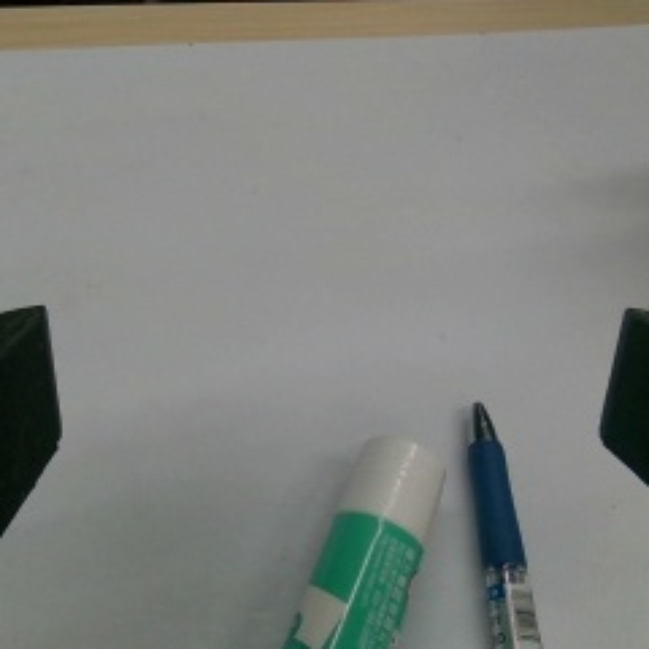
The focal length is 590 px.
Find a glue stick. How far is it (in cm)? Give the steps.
Location: (352, 604)
Edge pixels: (329, 537), (415, 570)
Size in the image = √((415 - 329)² + (570 - 537)²) = 92 px
Real size ≈ 2.3 cm
Distance from the camera = focal length × real size / size in the image = 590 × 2.3 / 92 = 14.8 cm
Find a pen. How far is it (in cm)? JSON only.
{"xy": [517, 612], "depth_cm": 15.5}
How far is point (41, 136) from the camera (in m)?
0.270
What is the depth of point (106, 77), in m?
0.307
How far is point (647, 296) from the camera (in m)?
0.253
